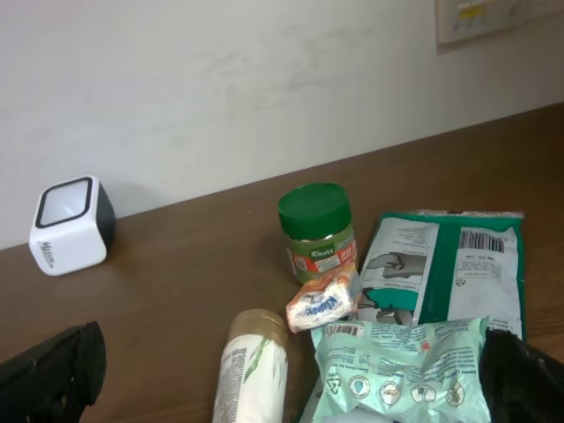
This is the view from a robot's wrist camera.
Input: At which pixel can you see the cream tube, and how far away, in centimetres? Format: JSON
Output: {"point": [254, 374], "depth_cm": 24}
Input: At what distance from the camera does point (x=14, y=344) appear, in centimetres? A rough figure will do. Format: JSON
Output: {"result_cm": 41}
